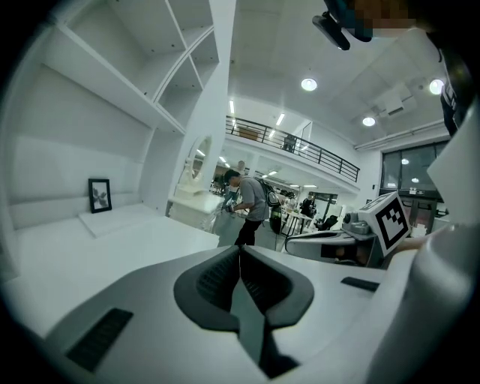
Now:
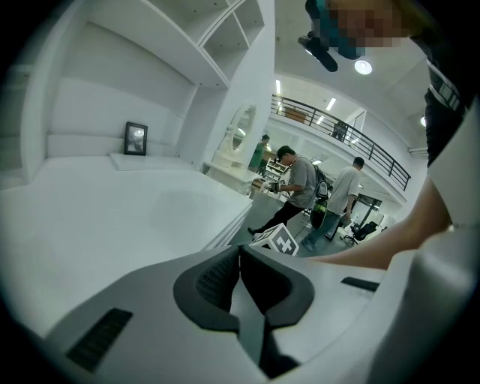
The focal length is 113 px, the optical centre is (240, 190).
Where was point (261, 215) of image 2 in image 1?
[230, 234]
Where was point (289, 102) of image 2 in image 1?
[242, 122]
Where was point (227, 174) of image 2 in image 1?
[191, 208]
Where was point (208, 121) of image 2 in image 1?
[167, 168]
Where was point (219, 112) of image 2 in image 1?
[177, 158]
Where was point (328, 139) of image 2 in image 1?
[280, 153]
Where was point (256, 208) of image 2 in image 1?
[224, 225]
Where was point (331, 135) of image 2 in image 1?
[282, 148]
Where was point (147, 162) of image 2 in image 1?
[115, 217]
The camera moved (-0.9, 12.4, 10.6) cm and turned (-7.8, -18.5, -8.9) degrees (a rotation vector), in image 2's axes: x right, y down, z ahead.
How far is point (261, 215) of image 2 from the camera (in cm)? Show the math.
Same point in image 1: (230, 234)
Lens distortion: small
With the camera's turn undone = (230, 234) rotated by (7.8, 18.5, 8.9) degrees = (261, 218)
Shift in y = 218 - 215 = 3 px, too small to triangulate
Depth ~ 254.0 cm
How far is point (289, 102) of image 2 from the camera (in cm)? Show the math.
Same point in image 1: (242, 122)
Lens distortion: too large to triangulate
Depth ~ 372.0 cm
